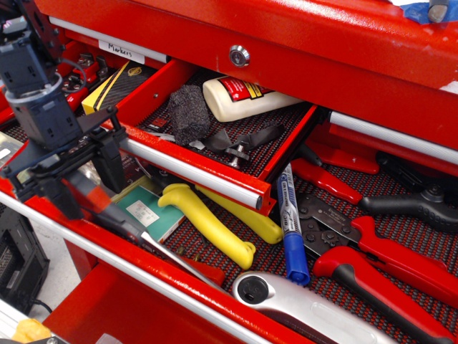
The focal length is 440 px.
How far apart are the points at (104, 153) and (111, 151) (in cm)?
0.7
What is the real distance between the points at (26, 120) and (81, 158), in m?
0.050
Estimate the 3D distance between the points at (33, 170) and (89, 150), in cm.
4.5
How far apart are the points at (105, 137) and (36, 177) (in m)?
0.061
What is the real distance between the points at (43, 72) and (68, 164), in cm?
7.6
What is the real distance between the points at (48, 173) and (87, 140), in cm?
4.9
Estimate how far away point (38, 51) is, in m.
0.295
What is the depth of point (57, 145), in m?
0.324
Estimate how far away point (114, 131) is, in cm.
36.7
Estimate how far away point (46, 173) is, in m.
0.327
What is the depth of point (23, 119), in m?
0.326
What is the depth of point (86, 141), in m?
0.363
